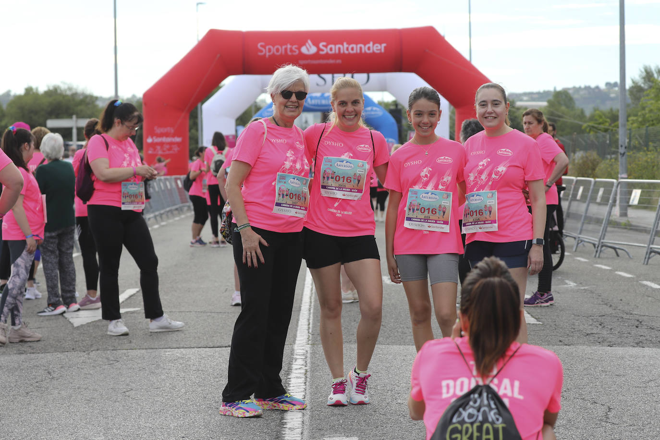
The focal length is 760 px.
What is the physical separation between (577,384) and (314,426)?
1.84 metres

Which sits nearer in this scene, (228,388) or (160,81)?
(228,388)

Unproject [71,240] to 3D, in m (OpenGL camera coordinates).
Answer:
(-2.67, -0.22, -7.84)

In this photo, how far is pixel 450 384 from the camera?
2.23 m

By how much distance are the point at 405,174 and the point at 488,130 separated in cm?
55

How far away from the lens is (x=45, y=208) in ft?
24.5

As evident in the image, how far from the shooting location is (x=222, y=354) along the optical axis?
5.81 meters

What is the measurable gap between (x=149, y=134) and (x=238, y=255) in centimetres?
1760

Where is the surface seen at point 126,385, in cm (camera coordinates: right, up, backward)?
(-135, -109, -502)

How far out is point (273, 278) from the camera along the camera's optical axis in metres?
4.44

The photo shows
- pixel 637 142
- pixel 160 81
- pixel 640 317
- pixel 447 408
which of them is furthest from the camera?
pixel 637 142

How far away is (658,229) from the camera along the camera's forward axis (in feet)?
37.5

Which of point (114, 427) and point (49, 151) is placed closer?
point (114, 427)

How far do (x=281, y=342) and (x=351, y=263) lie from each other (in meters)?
0.66

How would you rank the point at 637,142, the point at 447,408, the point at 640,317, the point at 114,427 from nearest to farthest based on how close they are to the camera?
1. the point at 447,408
2. the point at 114,427
3. the point at 640,317
4. the point at 637,142

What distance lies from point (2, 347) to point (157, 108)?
15181 mm

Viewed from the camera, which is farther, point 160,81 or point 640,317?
point 160,81

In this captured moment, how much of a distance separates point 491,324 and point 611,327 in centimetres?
500

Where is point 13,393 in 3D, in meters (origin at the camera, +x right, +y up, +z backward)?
(-2.04, -1.12, -4.88)

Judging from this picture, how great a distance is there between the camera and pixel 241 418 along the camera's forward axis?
430 cm

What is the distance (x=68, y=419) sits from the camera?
14.2 feet

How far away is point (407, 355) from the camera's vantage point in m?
5.66

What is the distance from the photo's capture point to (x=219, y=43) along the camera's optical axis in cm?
1980
